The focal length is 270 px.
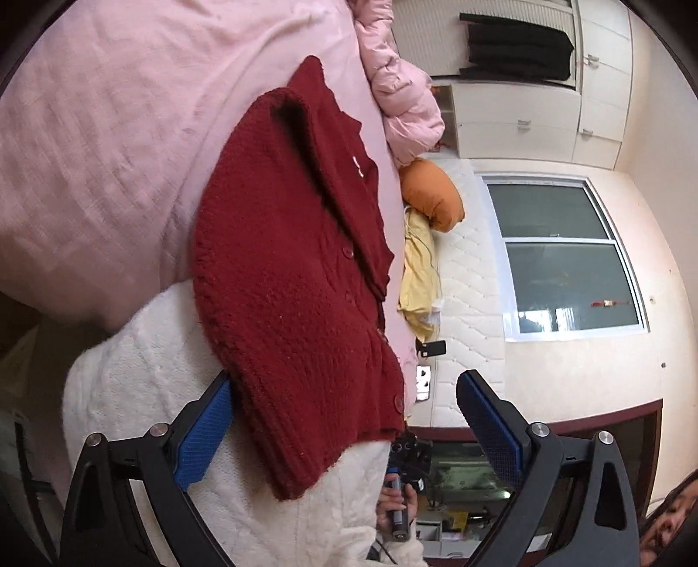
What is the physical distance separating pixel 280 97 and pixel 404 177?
40.90 inches

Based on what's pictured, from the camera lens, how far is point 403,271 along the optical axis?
1030 millimetres

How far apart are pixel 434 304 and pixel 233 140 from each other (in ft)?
3.457

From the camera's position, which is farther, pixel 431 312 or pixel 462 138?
pixel 462 138

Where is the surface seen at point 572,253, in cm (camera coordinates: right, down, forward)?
(139.3, -27.2, 122.9)

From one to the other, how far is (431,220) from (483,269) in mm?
419

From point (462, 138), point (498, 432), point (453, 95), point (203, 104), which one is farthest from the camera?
point (462, 138)

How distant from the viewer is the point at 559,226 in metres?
1.349

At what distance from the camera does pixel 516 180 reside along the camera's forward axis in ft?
5.306

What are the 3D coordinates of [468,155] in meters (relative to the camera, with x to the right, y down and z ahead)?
(0.953, -1.125, 1.774)

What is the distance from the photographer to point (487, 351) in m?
1.133

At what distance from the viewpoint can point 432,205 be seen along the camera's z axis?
43.29 inches

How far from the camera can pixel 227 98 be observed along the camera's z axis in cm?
15.8

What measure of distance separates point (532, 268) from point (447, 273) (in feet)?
1.753

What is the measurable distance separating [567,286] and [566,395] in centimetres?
62.6

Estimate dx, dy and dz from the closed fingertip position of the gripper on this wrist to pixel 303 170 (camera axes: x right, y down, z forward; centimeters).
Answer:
(-4.9, -17.6, 14.4)

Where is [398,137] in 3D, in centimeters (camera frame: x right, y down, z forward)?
(19.2, -60.6, 88.3)

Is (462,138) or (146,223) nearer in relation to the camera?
(146,223)

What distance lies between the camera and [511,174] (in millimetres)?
1613

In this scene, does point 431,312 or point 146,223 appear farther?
point 431,312

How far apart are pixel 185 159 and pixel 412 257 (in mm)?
1044

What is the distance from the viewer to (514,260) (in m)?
1.345

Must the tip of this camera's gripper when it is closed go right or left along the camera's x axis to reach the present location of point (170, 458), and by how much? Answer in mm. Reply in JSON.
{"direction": "left", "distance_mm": 50}

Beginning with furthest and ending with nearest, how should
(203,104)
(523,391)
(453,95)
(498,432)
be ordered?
(453,95)
(523,391)
(203,104)
(498,432)

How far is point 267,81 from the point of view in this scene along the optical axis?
0.669 feet

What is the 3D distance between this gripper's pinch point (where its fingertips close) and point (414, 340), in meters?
1.006

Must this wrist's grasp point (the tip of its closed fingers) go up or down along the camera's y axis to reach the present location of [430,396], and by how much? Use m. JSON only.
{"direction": "down", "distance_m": 0.420}
